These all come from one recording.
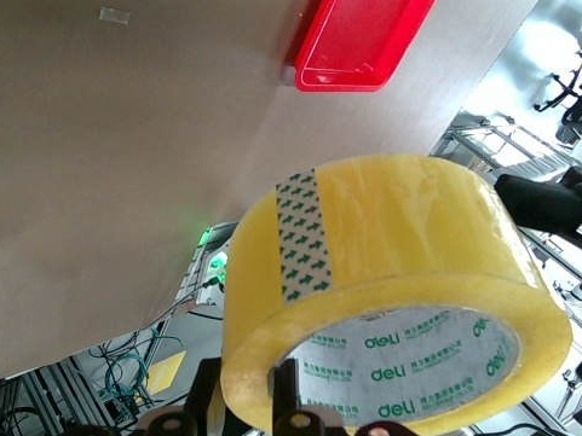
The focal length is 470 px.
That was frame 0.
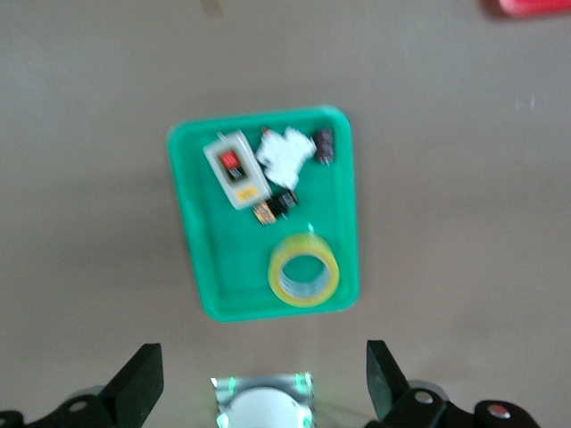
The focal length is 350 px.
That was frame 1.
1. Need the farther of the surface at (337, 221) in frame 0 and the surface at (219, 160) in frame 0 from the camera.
The surface at (219, 160) in frame 0
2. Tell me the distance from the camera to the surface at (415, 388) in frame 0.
About 0.185 m
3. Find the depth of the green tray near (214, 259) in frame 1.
About 0.579 m
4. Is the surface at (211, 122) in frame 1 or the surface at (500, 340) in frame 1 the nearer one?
The surface at (211, 122) in frame 1
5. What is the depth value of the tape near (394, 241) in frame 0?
About 0.120 m
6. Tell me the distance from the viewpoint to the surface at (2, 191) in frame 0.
About 0.519 m
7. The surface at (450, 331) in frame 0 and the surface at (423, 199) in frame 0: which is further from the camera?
The surface at (450, 331) in frame 0
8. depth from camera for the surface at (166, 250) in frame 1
About 0.573 m
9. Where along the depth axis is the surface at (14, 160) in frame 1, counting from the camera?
About 0.517 m
